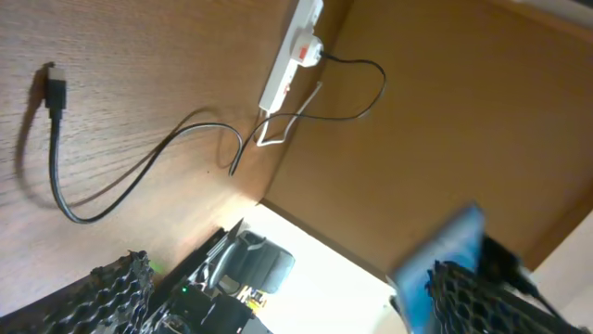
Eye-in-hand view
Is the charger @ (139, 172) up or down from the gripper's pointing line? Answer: Down
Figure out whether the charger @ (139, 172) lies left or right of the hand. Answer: Left
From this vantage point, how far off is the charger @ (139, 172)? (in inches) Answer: About 12.5in
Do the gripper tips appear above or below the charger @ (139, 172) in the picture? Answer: Below
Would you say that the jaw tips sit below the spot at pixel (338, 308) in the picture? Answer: No
